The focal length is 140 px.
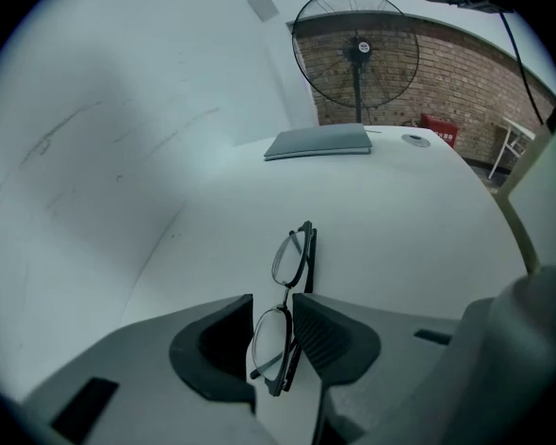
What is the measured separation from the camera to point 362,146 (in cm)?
21.7

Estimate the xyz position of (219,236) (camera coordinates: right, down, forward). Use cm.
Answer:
(-8.5, 2.0, 19.5)

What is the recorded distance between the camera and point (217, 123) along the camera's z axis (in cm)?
36.7

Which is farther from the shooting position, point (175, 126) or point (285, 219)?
point (175, 126)

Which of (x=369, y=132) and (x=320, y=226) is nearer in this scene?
(x=320, y=226)

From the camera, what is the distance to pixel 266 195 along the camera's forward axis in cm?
22.0

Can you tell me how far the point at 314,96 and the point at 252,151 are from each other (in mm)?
1371

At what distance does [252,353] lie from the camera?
0.098 m

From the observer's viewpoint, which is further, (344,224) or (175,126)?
(175,126)

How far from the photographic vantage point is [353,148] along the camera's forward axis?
0.223 metres

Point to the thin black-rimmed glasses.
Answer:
(293, 255)

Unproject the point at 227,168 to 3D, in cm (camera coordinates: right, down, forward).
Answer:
(-12.6, -13.8, 33.6)

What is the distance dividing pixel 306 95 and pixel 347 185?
4.786 ft

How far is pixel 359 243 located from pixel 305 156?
19.9 cm

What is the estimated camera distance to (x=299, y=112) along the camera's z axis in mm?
1079

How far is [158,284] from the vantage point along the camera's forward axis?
0.170 m

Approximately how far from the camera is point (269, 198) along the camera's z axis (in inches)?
8.39

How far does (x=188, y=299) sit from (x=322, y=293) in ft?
0.507
